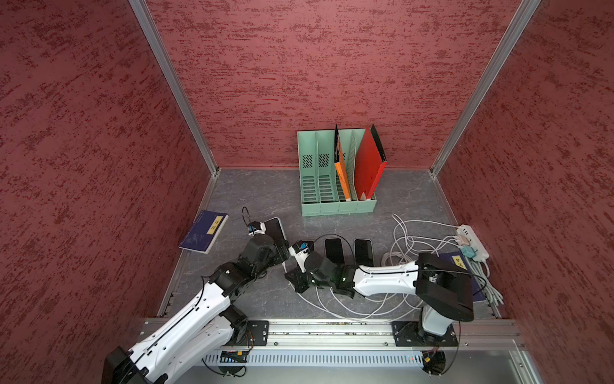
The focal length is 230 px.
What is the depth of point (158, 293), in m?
0.838
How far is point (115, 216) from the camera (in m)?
0.652
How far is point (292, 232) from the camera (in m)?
0.996
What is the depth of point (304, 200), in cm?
109.7
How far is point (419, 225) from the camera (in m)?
1.026
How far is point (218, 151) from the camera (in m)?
1.182
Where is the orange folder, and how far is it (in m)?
(339, 161), 0.829 m
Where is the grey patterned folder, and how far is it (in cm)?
(352, 144), 104.9 cm
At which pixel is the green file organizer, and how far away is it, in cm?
(322, 194), 112.8 cm
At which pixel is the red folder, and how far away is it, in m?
(368, 176), 0.925 m
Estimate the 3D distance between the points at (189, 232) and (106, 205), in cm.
38.5
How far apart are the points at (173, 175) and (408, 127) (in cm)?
103.4
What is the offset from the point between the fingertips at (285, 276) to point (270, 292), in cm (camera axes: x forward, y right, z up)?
4.7, -6.0, -7.5
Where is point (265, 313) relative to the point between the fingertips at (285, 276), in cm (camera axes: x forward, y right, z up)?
0.1, -6.8, -12.6
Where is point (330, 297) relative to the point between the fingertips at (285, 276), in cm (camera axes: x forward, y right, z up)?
3.7, 15.8, -8.7
